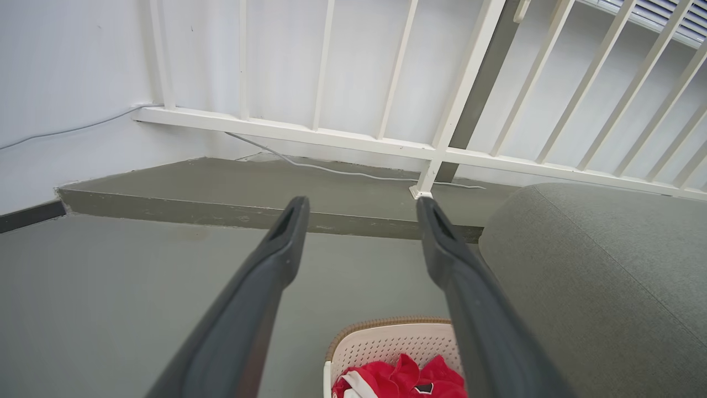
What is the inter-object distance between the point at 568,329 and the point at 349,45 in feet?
3.031

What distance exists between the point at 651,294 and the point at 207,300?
772 millimetres

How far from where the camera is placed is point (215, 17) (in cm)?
71.5

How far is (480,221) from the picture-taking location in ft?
2.922

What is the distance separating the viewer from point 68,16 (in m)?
0.499

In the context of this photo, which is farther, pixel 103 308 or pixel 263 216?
pixel 263 216

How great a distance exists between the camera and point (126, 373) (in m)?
0.425

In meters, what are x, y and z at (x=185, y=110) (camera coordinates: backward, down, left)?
(-0.715, -0.215, 0.450)

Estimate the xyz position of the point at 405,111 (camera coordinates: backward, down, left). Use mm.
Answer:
(-1031, -303, -198)

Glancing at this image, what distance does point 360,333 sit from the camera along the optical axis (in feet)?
1.434

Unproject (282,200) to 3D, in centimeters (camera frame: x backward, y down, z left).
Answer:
(-77.4, 2.7, 20.1)

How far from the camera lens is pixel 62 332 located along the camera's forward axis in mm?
448

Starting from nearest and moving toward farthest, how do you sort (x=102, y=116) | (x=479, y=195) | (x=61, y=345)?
1. (x=61, y=345)
2. (x=102, y=116)
3. (x=479, y=195)

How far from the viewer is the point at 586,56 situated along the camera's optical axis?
868 mm

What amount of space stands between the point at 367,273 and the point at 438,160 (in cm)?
42.5

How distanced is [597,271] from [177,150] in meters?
1.054

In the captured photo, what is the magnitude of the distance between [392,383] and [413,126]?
2.835 feet

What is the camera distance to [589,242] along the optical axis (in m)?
0.464

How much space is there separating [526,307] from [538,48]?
849 mm

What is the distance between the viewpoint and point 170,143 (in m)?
0.792

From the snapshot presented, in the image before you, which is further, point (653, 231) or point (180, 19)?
point (180, 19)

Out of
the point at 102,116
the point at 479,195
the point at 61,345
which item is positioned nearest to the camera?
the point at 61,345
